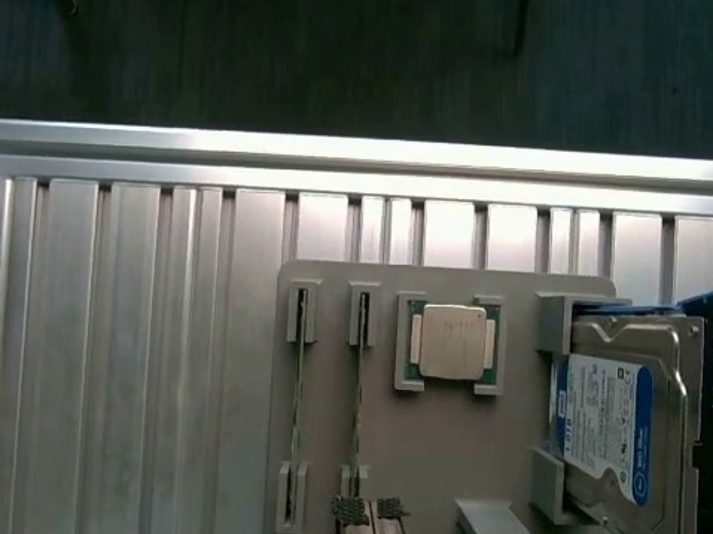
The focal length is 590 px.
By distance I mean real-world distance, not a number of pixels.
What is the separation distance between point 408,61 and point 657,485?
1143 millimetres

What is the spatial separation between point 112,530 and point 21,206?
21.4 cm

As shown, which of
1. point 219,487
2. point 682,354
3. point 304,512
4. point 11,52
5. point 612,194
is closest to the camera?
point 682,354

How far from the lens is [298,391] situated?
0.341 m

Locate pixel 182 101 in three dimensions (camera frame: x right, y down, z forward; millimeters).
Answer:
(-361, -341, 1218)

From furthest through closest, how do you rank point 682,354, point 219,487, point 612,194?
point 612,194
point 219,487
point 682,354

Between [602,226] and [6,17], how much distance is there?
133.3 cm

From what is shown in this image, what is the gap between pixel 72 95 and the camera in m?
1.211

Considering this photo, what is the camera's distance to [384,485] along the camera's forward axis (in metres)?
0.349

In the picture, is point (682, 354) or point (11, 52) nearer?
point (682, 354)

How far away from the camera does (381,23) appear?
4.130 ft

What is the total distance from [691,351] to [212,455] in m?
0.270

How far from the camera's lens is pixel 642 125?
1.261 metres

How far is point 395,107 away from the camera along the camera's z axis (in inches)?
48.78

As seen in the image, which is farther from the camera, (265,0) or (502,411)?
(265,0)

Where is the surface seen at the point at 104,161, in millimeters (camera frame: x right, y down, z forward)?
(-161, -67, 372)

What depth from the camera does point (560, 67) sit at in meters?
1.268

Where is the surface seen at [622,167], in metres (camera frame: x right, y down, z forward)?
(0.169, -0.063, 0.380)

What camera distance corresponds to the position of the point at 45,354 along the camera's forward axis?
361mm

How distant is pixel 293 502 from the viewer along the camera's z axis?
33.0 centimetres

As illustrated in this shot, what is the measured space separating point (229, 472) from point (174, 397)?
5.8cm

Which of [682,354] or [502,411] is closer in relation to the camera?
[682,354]

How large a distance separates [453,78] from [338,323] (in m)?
1.015
